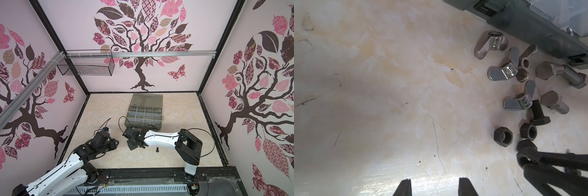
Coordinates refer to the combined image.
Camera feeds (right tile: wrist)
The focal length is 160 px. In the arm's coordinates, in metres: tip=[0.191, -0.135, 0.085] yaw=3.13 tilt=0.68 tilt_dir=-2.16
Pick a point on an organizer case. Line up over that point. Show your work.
Organizer case: at (526, 16)
Spot straight below the gripper: (402, 159)
Error right in the picture ≈ 0.127 m
Error up in the picture ≈ 0.142 m
Picture right, in the arm's axes = (cos(yaw), sin(yaw)) = (cos(3.13), sin(3.13)) = (-1.000, 0.012)
Picture up, in the arm's axes = (-sin(yaw), cos(yaw)) = (-0.012, -1.000)
Move = error right × picture right + error up × picture up = 0.127 × (-1.000, 0.012) + 0.142 × (-0.012, -1.000) = (-0.129, -0.140) m
New position = tip + move = (0.191, -0.135) + (-0.129, -0.140) = (0.062, -0.275) m
Length of the move = √((-0.129)² + (-0.140)²) = 0.190 m
Lined up already (within 0.02 m)? 0.190 ≥ 0.02, so no
